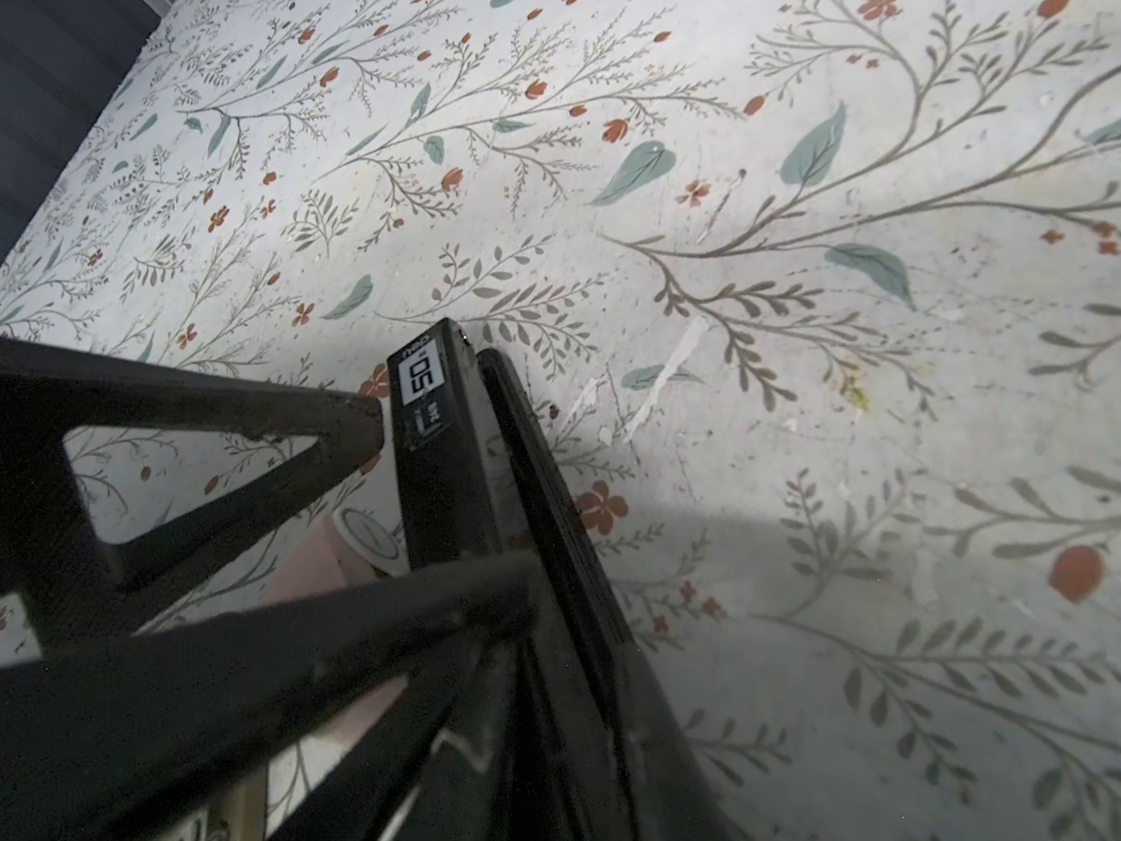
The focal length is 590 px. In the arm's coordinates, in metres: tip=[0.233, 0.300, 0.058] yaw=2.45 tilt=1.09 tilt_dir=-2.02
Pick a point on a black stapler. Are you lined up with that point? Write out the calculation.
Black stapler: pixel (433, 470)
Where the gripper would land if lowered vertically: (558, 678)
Offset right in the image ≈ -0.039 m
Offset up in the image ≈ 0.044 m
Image right, in the arm's axes = (cos(yaw), sin(yaw)) = (cos(2.45), sin(2.45)) = (-0.770, 0.638)
Image up, in the arm's axes = (-sin(yaw), cos(yaw)) = (-0.638, -0.770)
Move = offset right × image right + offset up × image up = -0.039 × (-0.770, 0.638) + 0.044 × (-0.638, -0.770) = (0.002, -0.059) m
Goal = tip + move = (0.233, 0.300) + (0.002, -0.059) = (0.235, 0.241) m
Length of the move = √(0.002² + (-0.059)²) = 0.059 m
Lined up (within 0.02 m)? 0.059 ≥ 0.02, so no
